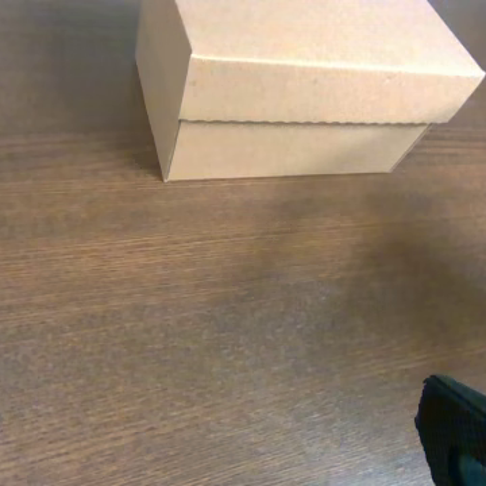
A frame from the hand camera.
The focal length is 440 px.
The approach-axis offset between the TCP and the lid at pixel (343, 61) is 0.19 m.
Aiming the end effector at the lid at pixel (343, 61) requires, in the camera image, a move up.
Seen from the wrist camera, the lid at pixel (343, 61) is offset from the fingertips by 0.07 m to the right.
